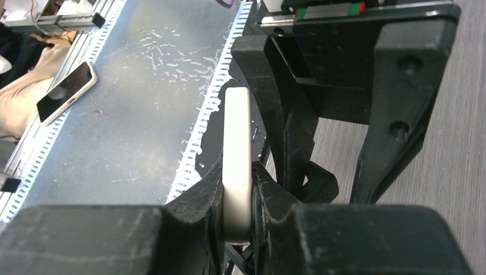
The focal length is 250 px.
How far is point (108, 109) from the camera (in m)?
0.51
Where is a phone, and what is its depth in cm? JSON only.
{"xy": [79, 79], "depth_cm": 55.6}
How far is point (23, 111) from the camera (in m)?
0.68
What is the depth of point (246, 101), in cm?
12.2
